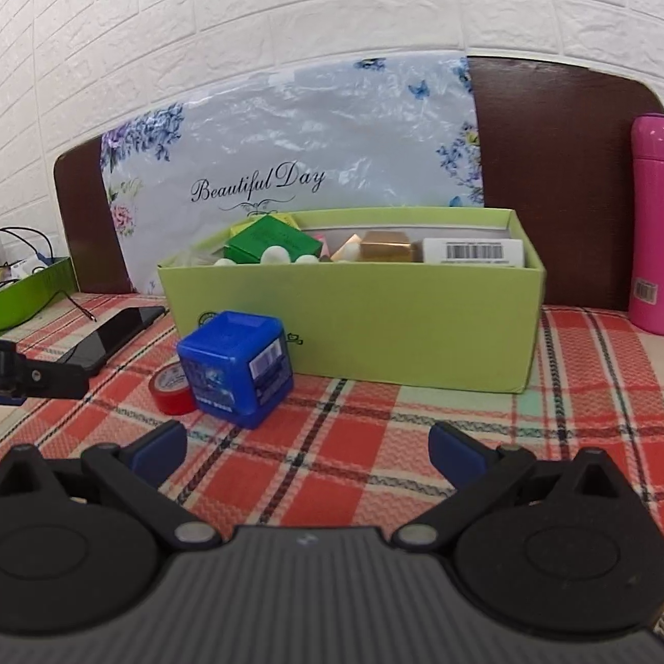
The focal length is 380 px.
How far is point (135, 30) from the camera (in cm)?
36.7
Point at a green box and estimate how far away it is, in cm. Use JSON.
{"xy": [408, 324], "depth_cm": 22.8}
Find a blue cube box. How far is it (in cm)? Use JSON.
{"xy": [235, 360], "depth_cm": 21.4}
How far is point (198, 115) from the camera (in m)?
0.38
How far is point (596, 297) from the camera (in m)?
0.31
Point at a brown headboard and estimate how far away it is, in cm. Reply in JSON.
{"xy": [553, 125], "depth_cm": 25.7}
